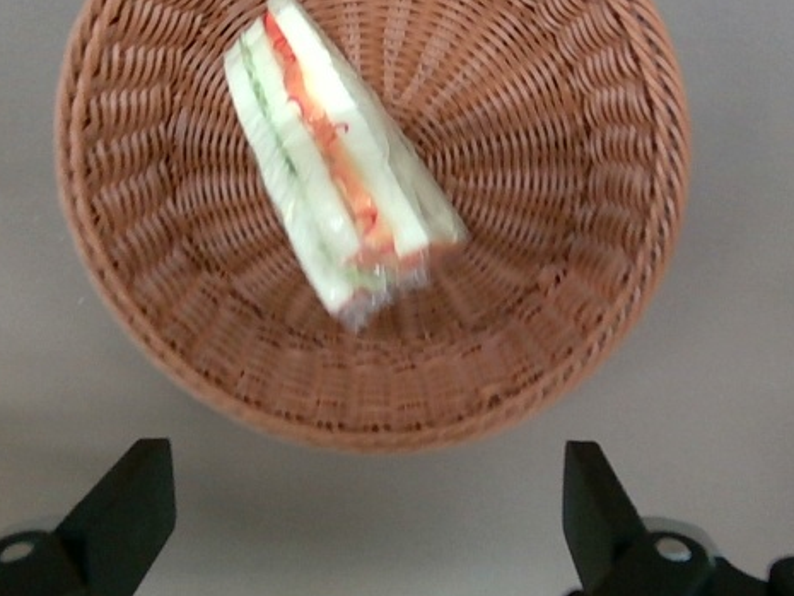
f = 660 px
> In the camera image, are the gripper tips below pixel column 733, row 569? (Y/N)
N.
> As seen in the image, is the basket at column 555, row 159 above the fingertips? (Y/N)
Y.
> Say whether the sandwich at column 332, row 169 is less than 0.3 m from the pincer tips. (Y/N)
Y.
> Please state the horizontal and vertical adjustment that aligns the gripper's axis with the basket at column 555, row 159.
The alignment correction needed for the basket at column 555, row 159 in the gripper frame is 82 mm to the right and 62 mm up.
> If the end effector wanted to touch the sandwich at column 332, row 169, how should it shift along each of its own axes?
Move the gripper 22 mm to the left, 62 mm up and 105 mm forward.
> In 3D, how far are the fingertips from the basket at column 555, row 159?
Something like 219 mm.
